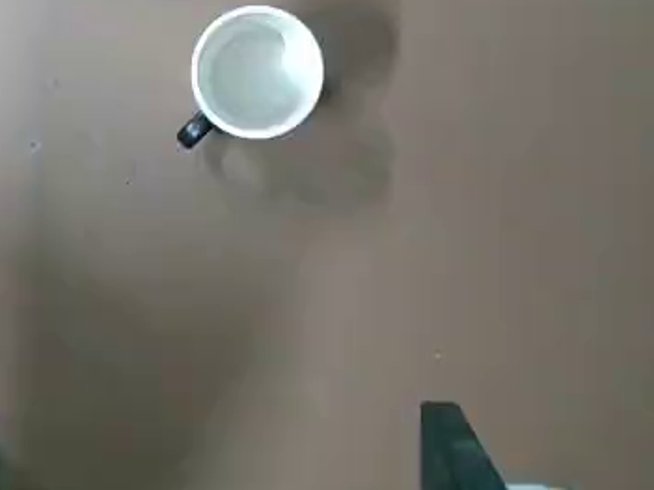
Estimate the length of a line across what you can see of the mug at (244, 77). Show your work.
Physical span ≈ 9.7 cm
Endpoints: (192, 77), (323, 77)
Span in pixels = 323 − 192 = 131 px
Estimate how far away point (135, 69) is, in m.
0.60
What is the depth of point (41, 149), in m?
0.60
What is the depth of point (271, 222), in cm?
61.2
